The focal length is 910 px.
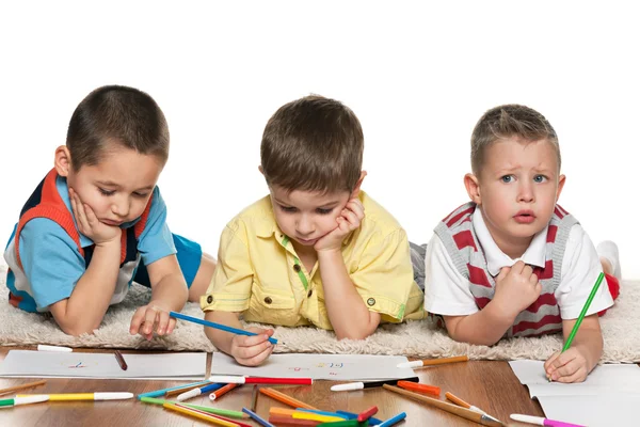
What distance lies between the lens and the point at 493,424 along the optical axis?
4.55 feet

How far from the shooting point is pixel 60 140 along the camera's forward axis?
381 centimetres

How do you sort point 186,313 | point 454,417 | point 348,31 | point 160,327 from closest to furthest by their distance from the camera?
point 454,417, point 160,327, point 186,313, point 348,31

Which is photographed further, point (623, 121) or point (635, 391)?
point (623, 121)

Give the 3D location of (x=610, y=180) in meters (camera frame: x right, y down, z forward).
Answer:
(1.18, -0.13, 3.67)

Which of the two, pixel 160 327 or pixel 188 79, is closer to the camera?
pixel 160 327

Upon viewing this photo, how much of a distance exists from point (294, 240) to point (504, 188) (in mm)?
454

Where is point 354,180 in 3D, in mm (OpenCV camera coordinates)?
(67, -63, 1749)

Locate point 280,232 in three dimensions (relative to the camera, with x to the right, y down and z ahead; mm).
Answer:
(-82, 38, 1859)

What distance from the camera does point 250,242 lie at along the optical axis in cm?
189

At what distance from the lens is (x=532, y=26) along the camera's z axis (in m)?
3.85

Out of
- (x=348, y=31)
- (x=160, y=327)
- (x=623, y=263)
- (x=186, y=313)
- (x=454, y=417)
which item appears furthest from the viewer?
(x=348, y=31)

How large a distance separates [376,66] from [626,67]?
3.56 feet

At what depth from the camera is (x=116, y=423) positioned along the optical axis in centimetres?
139

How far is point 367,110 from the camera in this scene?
3.82 m

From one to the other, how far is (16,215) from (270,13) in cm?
133

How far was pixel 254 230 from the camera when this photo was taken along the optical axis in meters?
1.88

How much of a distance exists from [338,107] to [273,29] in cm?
213

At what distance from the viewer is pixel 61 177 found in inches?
75.6

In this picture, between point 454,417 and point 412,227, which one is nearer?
point 454,417

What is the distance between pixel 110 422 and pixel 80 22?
281 cm

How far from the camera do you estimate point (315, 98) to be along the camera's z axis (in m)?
1.81

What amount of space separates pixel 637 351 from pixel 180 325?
93 cm
